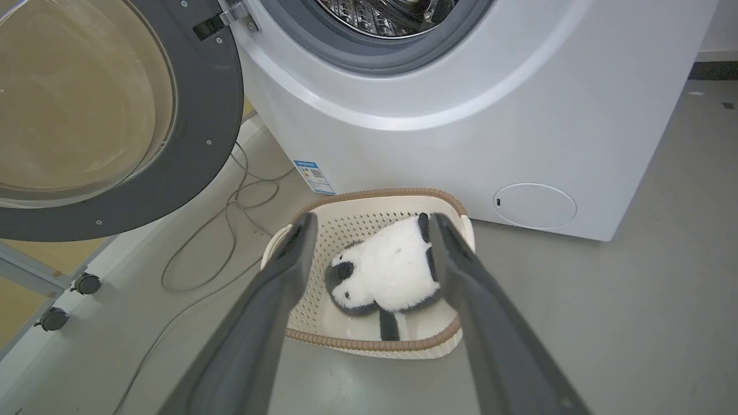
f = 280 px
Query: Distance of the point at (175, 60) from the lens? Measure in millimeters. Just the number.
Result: 377
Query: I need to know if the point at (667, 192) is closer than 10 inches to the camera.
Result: no
